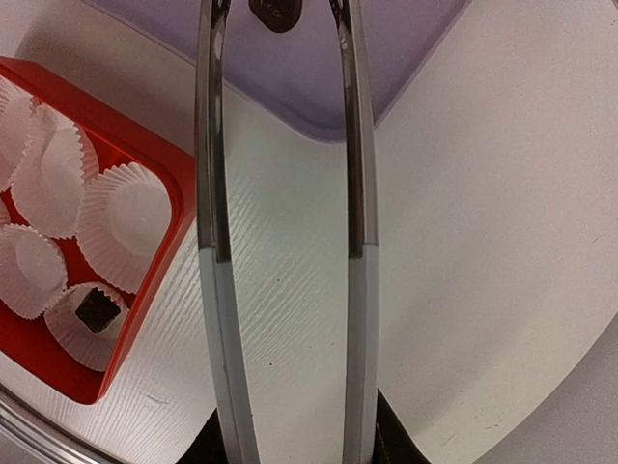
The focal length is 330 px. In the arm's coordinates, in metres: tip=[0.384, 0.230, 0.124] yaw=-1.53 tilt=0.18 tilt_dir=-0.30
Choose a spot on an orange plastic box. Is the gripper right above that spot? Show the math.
Orange plastic box: pixel (121, 140)
Going straight down, the gripper lands at: (287, 256)
Error right in the image ≈ -0.078 m
Error up in the image ≈ 0.080 m
Image right, in the arm's axes = (cos(yaw), sin(yaw)) = (cos(-1.53), sin(-1.53)) = (0.041, -0.999)
Image up, in the arm's axes = (-sin(yaw), cos(yaw)) = (0.999, 0.041)
Move = error right × image right + error up × image up = -0.078 × (0.041, -0.999) + 0.080 × (0.999, 0.041) = (0.077, 0.081) m
Target = tip + move = (0.384, 0.230) + (0.077, 0.081) = (0.461, 0.311) m
Length of the move = √(0.077² + 0.081²) = 0.112 m
Lined up (within 0.02 m)? 0.112 ≥ 0.02, so no
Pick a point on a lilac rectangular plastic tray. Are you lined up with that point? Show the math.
Lilac rectangular plastic tray: pixel (288, 72)
Going straight down, the gripper lands at: (287, 256)
Error right in the image ≈ 0.003 m
Error up in the image ≈ 0.115 m
Image right, in the arm's axes = (cos(yaw), sin(yaw)) = (cos(-1.53), sin(-1.53)) = (0.041, -0.999)
Image up, in the arm's axes = (-sin(yaw), cos(yaw)) = (0.999, 0.041)
Move = error right × image right + error up × image up = 0.003 × (0.041, -0.999) + 0.115 × (0.999, 0.041) = (0.115, 0.002) m
Target = tip + move = (0.384, 0.230) + (0.115, 0.002) = (0.499, 0.232) m
Length of the move = √(0.115² + 0.002²) = 0.115 m
Lined up (within 0.02 m)? 0.115 ≥ 0.02, so no
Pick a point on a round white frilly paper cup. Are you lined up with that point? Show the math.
Round white frilly paper cup: pixel (91, 348)
Going straight down, the gripper lands at: (287, 256)
Error right in the image ≈ -0.155 m
Error up in the image ≈ -0.067 m
Image right, in the arm's axes = (cos(yaw), sin(yaw)) = (cos(-1.53), sin(-1.53)) = (0.041, -0.999)
Image up, in the arm's axes = (-sin(yaw), cos(yaw)) = (0.999, 0.041)
Move = error right × image right + error up × image up = -0.155 × (0.041, -0.999) + (-0.067) × (0.999, 0.041) = (-0.073, 0.152) m
Target = tip + move = (0.384, 0.230) + (-0.073, 0.152) = (0.311, 0.382) m
Length of the move = √((-0.073)² + 0.152²) = 0.169 m
Lined up (within 0.02 m)? 0.169 ≥ 0.02, so no
